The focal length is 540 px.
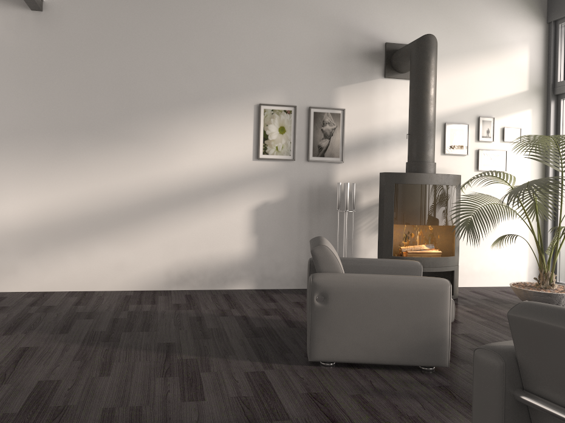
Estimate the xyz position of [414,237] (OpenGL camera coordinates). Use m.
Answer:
(1.36, -0.27, -5.63)

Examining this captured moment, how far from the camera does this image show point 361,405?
2.68 meters

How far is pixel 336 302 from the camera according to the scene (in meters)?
3.19

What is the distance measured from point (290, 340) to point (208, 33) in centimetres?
325

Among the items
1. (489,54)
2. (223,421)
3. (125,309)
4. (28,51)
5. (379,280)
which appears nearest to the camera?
(223,421)

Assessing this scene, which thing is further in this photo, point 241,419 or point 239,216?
point 239,216

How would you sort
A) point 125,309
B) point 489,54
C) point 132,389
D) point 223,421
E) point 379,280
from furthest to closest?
point 489,54 → point 125,309 → point 379,280 → point 132,389 → point 223,421

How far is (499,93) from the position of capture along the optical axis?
6132 mm

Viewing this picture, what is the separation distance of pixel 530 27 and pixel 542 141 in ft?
6.02

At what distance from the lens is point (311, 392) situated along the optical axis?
2829 mm

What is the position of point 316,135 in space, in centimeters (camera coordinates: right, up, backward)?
(36, 80, -567)

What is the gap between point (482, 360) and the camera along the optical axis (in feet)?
5.99

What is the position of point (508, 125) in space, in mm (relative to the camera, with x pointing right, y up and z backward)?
(2591, 985, -6176)

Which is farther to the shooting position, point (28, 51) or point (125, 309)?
point (28, 51)

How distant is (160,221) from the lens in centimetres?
537

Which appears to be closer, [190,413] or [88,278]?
[190,413]

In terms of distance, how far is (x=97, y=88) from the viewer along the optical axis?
5182mm

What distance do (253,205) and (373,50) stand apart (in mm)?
2137

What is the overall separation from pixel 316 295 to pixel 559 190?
426 centimetres

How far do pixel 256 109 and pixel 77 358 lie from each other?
10.3 ft

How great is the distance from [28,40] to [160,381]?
12.3 feet

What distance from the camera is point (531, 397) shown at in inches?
67.4

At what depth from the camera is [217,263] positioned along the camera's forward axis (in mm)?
5521
